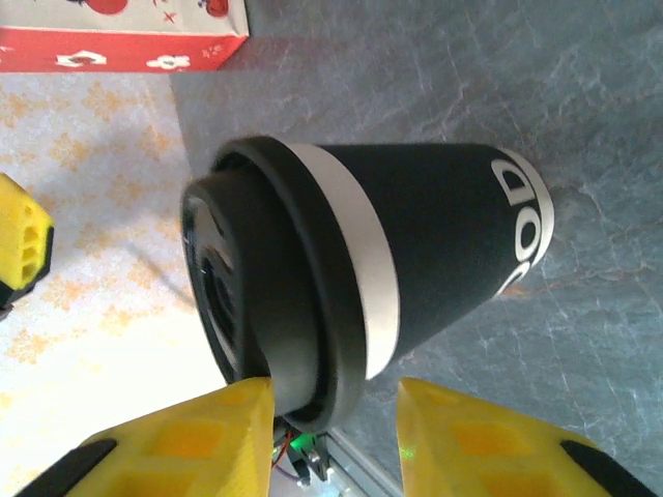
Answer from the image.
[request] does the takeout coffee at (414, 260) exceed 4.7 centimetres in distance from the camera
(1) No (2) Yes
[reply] (2)
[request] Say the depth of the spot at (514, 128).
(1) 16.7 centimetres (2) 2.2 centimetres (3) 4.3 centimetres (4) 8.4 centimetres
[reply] (1)
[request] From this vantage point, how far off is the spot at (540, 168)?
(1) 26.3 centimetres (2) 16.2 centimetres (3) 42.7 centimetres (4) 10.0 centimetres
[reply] (2)
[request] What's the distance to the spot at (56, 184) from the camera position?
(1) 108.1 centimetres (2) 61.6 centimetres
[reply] (2)
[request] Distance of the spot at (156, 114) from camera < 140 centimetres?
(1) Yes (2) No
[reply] (1)
